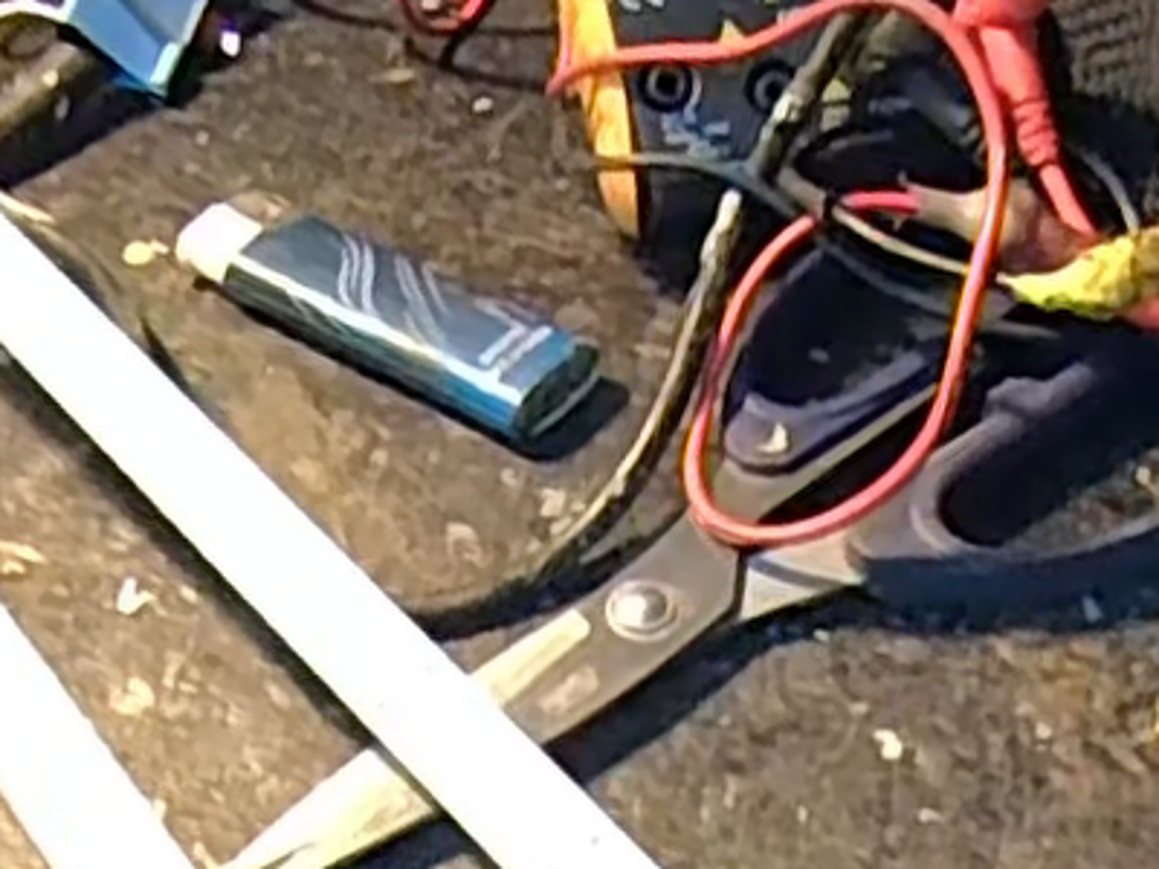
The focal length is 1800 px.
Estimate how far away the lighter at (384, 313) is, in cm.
31.9
